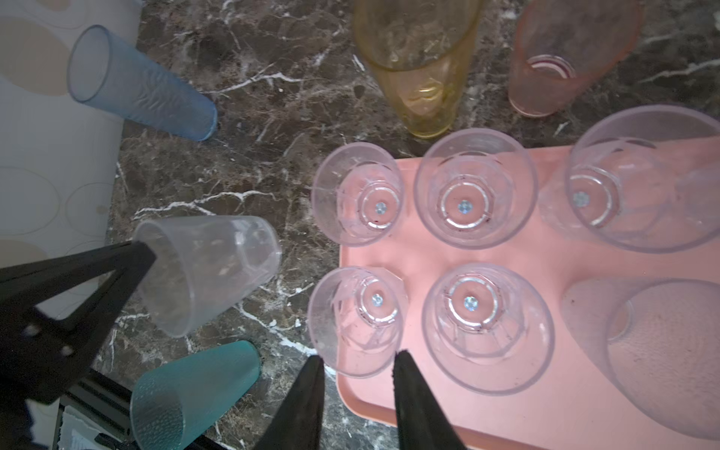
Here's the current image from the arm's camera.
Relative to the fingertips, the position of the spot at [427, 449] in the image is lower.
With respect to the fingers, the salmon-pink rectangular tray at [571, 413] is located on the right.
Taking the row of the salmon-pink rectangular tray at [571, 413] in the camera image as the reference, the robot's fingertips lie above it.
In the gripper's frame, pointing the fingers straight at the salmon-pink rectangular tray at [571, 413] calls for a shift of 19.2 cm to the right and 15.8 cm down.
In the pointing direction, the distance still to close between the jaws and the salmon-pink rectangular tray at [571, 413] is 6.7 cm.
